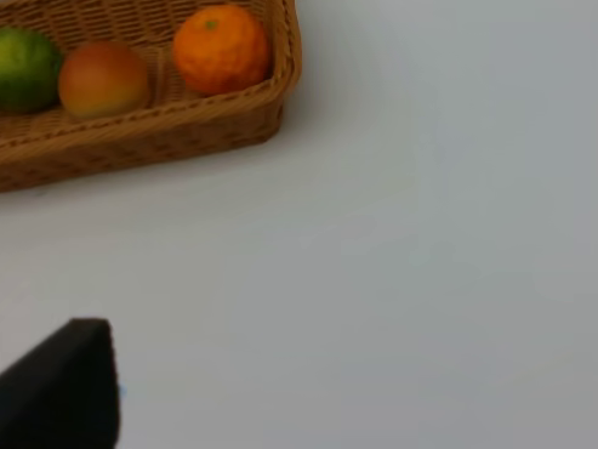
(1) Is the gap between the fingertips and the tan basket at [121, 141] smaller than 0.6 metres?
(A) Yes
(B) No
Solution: A
